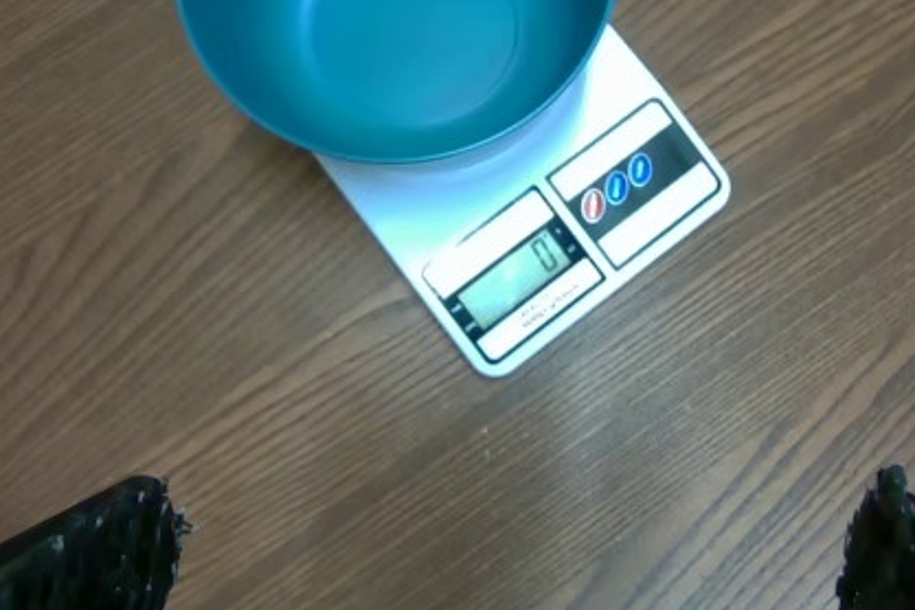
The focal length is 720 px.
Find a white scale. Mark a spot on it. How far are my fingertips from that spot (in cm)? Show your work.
Where the fingertips would meet: at (518, 519), depth ≈ 9.5 cm
White scale: at (518, 224), depth ≈ 33.6 cm
Ahead = object depth - fingertip depth = 33.6 - 9.5 = 24.1 cm
Right of the fingertips ≈ -0.2 cm
Down from the fingertips ≈ -5.3 cm
Straight-line distance = √(ahead² + right² + down²) = √(24.1² + (-0.2)² + (-5.3)²) = 24.7 cm
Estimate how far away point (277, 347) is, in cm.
34.6
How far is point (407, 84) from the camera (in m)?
0.331
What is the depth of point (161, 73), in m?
0.367
